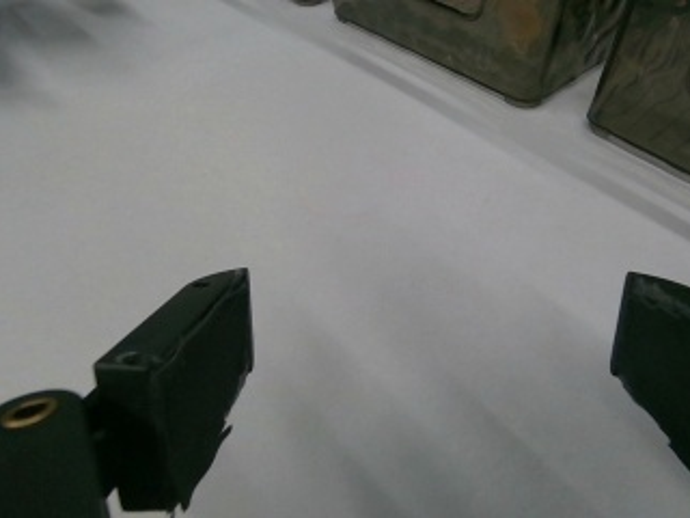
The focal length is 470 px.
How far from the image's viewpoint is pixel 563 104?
0.702 ft

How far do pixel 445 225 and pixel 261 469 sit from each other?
0.101m

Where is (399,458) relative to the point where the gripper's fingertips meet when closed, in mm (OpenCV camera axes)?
(-4, 45, 8)

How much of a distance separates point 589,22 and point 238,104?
16.9 cm

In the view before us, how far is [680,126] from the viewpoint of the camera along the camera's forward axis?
0.168 m

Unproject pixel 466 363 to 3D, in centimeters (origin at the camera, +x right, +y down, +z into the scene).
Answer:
(3.6, 3.1, 13.5)

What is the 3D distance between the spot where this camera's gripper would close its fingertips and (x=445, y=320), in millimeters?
38

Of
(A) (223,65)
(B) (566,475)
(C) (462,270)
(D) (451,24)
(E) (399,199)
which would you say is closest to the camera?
(B) (566,475)

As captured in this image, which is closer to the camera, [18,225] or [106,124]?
[18,225]

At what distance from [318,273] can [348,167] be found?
5.6cm

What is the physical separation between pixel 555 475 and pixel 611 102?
5.97 inches

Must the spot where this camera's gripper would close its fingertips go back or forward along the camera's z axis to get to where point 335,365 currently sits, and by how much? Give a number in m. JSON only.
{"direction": "forward", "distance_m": 0.027}

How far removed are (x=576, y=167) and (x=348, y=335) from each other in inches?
4.69

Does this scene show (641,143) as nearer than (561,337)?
No

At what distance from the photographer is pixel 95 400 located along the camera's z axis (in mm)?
64

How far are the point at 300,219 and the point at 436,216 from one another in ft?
0.167

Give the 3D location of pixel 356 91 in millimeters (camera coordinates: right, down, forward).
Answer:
(6, -83, 232)

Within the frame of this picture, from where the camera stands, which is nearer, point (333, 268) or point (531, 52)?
point (333, 268)

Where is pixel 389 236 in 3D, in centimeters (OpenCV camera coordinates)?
(1.6, -0.8, 16.9)

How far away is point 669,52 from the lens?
15.8 centimetres

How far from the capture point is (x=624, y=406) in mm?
122

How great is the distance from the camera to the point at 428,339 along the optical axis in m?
0.141

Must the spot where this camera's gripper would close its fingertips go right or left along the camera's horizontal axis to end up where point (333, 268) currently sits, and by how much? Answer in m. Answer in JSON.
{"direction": "left", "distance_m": 0.022}

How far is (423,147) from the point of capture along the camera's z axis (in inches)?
7.88

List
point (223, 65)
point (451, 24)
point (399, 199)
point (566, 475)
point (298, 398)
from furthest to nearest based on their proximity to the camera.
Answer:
point (223, 65), point (451, 24), point (399, 199), point (298, 398), point (566, 475)

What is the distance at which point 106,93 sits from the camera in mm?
252

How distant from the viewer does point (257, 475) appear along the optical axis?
0.395 ft
